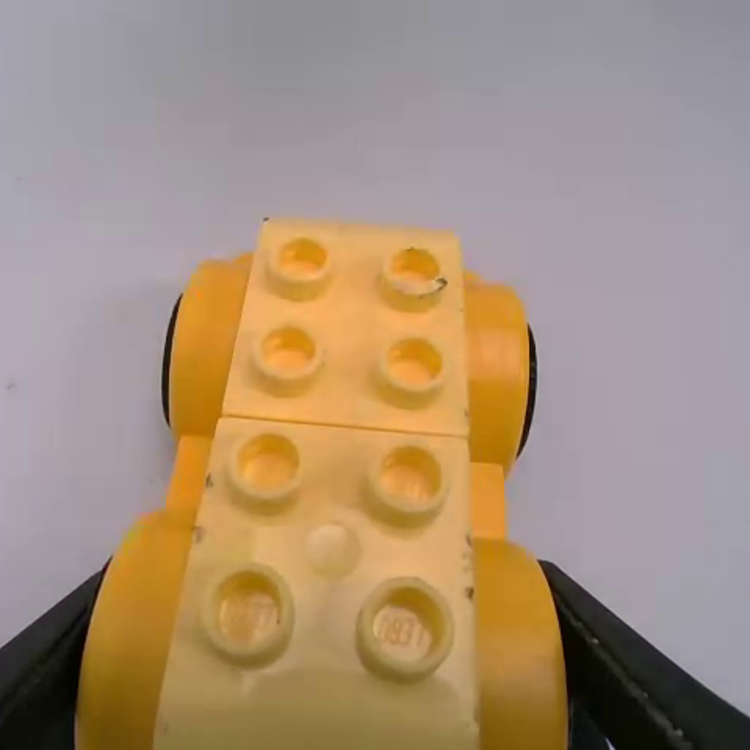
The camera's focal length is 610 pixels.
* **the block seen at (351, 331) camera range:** 8.3cm
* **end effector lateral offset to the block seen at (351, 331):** Right by 0.4cm
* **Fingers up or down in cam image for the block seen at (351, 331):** Up
